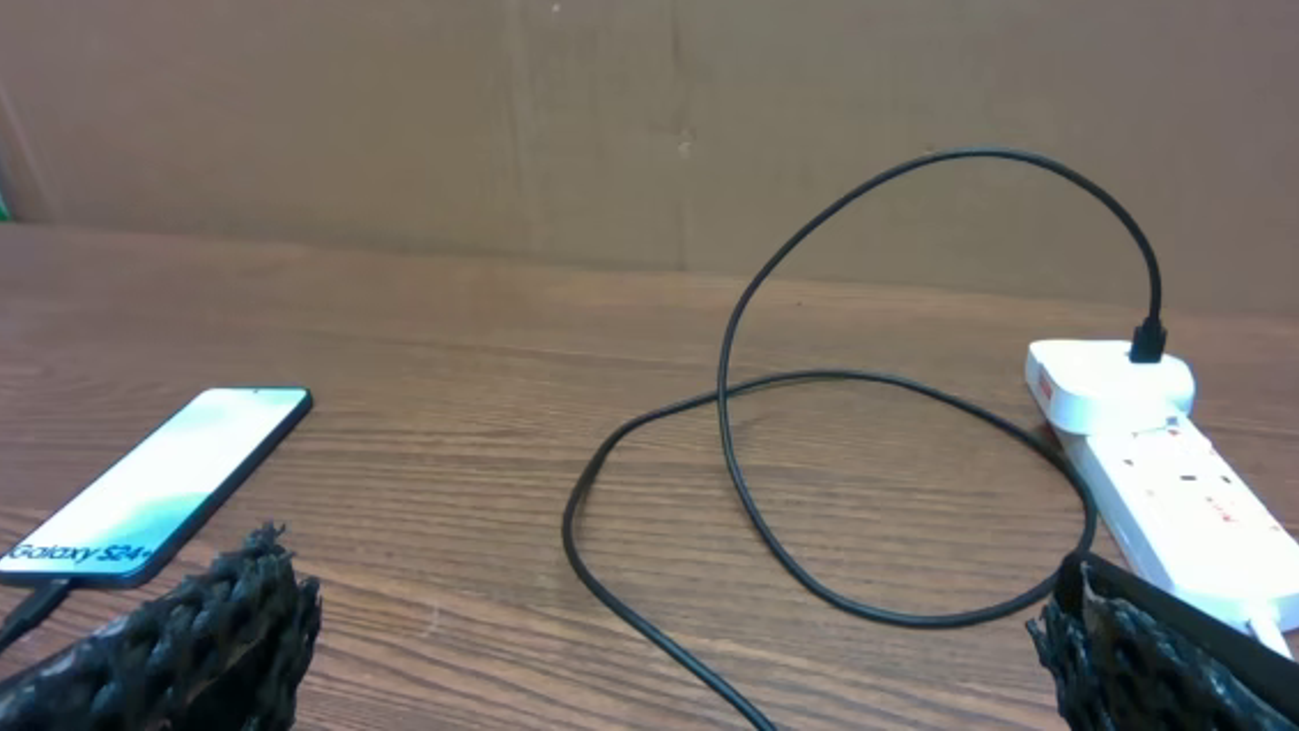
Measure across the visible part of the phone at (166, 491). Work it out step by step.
Real size ≈ 15.9 cm
Endpoints: (62, 578), (294, 387)
Size in pixels = √((294 - 62)² + (578 - 387)²) = 301 px
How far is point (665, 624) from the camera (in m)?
0.313
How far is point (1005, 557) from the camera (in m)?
0.341
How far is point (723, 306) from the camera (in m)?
0.589
